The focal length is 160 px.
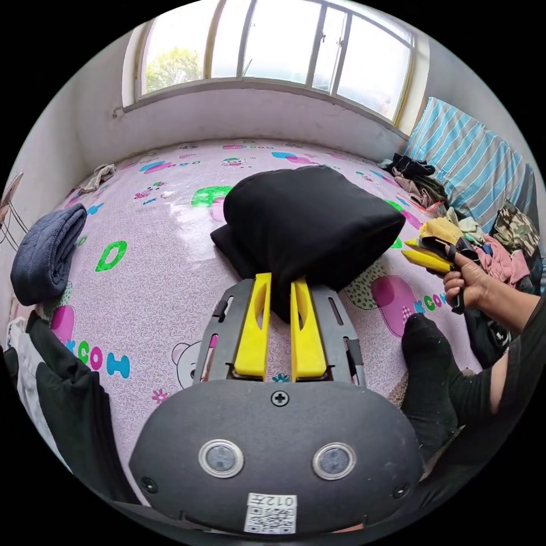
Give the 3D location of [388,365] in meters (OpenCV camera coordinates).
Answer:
(0.204, 0.157, 0.213)

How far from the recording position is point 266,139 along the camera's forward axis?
1.096 metres

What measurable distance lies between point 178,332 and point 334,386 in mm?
230

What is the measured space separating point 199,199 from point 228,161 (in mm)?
416

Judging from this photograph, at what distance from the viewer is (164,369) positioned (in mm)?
176

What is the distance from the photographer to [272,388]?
69 mm

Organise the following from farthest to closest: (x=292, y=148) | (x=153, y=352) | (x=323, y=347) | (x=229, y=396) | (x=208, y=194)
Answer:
1. (x=292, y=148)
2. (x=208, y=194)
3. (x=153, y=352)
4. (x=323, y=347)
5. (x=229, y=396)

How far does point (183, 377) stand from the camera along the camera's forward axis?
17.6 cm

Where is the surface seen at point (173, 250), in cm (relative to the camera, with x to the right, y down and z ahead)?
(-21.6, -5.7, 29.9)

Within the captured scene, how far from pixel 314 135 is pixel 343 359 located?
5.667ft

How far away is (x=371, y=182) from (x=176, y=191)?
3.299ft

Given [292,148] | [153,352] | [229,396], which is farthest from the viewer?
[292,148]

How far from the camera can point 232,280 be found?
0.908 feet

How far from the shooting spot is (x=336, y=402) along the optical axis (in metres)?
0.061

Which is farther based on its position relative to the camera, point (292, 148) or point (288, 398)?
point (292, 148)

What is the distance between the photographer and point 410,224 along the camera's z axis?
0.535 metres

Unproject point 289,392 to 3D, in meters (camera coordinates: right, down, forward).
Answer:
(0.008, 0.057, 0.067)

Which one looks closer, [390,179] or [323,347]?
[323,347]

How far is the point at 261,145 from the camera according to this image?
91.1cm

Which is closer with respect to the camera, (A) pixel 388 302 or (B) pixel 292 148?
(A) pixel 388 302

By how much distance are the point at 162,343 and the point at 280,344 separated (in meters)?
0.181

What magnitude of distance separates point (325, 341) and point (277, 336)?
14.0 cm

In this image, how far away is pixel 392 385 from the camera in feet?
0.629
